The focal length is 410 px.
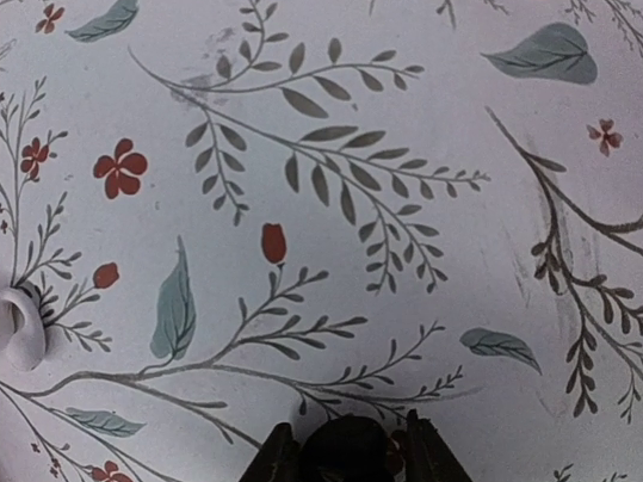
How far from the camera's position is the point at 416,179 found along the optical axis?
9.4 centimetres

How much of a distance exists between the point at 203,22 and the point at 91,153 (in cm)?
4.8

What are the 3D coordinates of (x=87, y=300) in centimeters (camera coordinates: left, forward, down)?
(6.7, 10.2, 1.7)

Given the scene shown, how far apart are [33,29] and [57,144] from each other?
4.9 cm

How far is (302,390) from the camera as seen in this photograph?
0.318 feet

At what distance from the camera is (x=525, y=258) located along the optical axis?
0.300 feet

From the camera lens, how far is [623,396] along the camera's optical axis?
8.9cm

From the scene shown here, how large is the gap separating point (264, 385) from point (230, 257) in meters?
0.033

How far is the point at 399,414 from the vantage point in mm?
95

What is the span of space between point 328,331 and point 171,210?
5.0cm

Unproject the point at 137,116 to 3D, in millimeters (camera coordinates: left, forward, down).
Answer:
(51, 100, -34)

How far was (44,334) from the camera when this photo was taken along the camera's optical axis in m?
0.104

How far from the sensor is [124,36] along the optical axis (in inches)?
3.97

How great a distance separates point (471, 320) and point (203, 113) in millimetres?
85

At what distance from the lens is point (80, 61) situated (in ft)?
0.336

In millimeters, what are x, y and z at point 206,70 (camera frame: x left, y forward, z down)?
(31, 98, -45)

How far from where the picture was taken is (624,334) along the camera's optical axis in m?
0.089

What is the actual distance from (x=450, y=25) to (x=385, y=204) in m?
0.051
